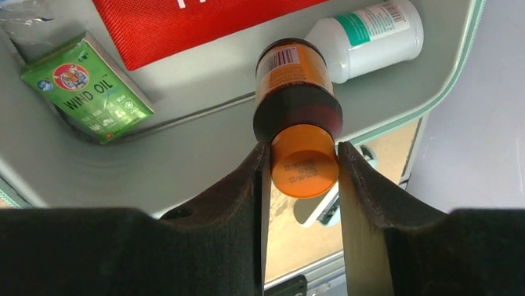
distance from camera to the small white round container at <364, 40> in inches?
8.7 inches from the camera.

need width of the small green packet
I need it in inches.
Approximately 1.4 inches.

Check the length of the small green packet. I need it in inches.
2.2 inches, roughly.

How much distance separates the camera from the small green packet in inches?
Approximately 6.8 inches.

